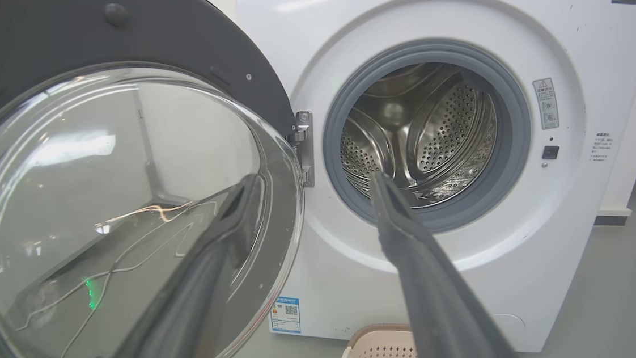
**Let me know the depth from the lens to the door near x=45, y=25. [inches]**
7.3 in

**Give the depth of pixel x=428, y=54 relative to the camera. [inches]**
16.2 in

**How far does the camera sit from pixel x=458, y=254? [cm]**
54.3 cm

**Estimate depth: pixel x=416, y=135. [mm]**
838 mm

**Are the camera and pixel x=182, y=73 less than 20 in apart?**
yes

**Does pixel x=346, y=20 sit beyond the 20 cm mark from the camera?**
yes

